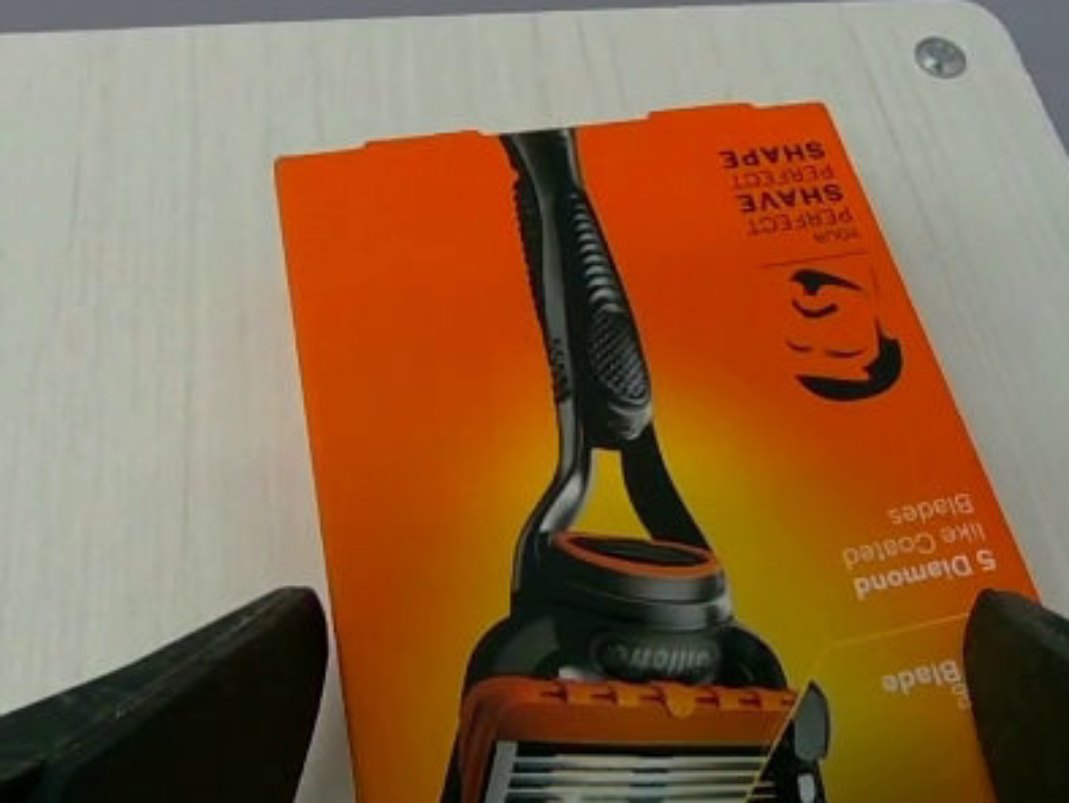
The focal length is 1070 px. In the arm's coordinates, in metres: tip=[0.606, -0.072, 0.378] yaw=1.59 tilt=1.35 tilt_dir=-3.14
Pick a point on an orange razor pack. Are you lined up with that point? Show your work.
Orange razor pack: at (630, 722)
Where the gripper would land if it went straight down: (624, 589)
Offset right in the image ≈ 0.001 m
Offset up in the image ≈ -0.021 m
Image right, in the arm's axes = (cos(yaw), sin(yaw)) = (cos(1.59), sin(1.59)) = (-0.019, 1.000)
Image up, in the arm's axes = (-sin(yaw), cos(yaw)) = (-1.000, -0.019)
Move = offset right × image right + offset up × image up = 0.001 × (-0.019, 1.000) + (-0.021) × (-1.000, -0.019) = (0.021, 0.001) m
Target = tip + move = (0.606, -0.072) + (0.021, 0.001) = (0.627, -0.071) m
Length of the move = √(0.021² + 0.001²) = 0.021 m
Lined up (within 0.02 m)? 0.021 ≥ 0.02, so no
